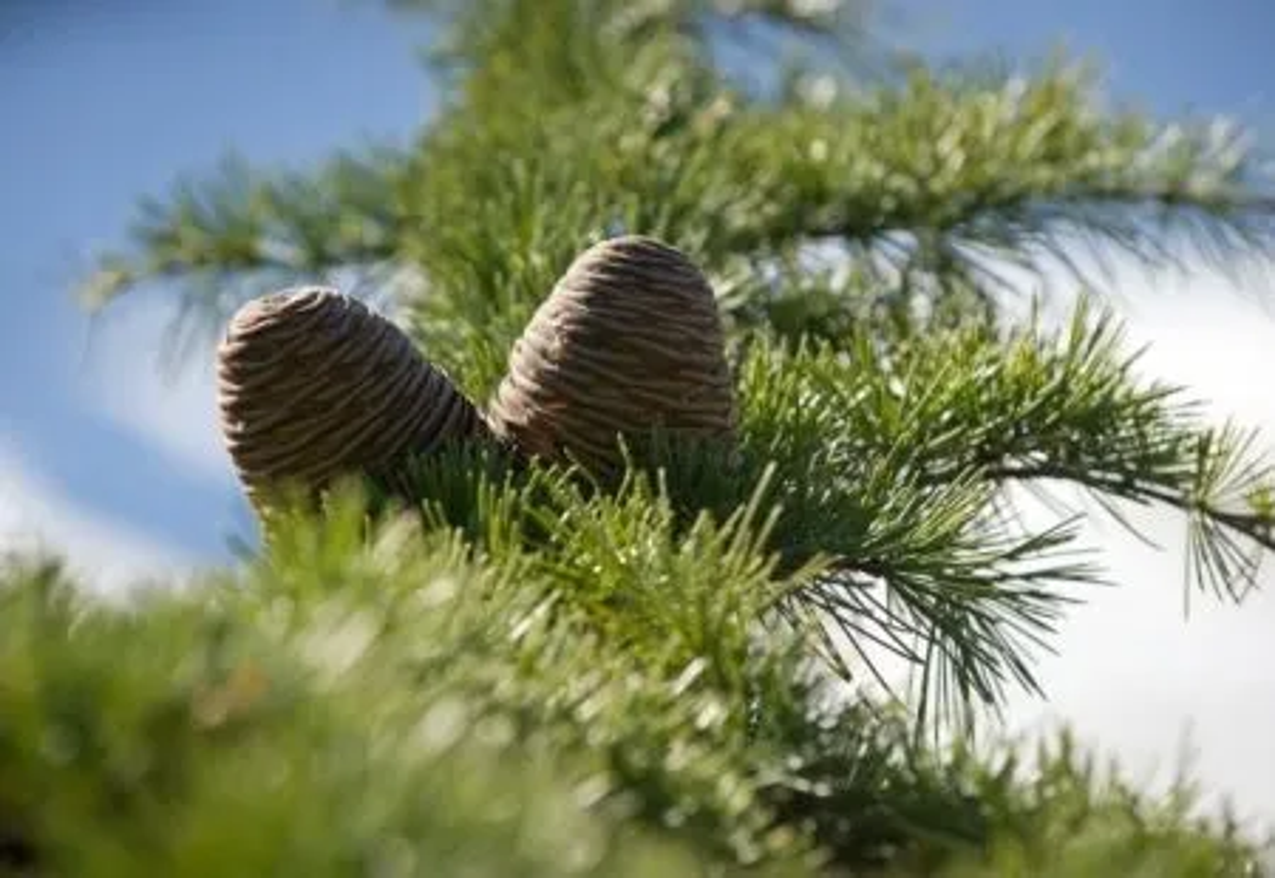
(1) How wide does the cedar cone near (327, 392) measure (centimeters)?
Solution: about 6.0 centimetres
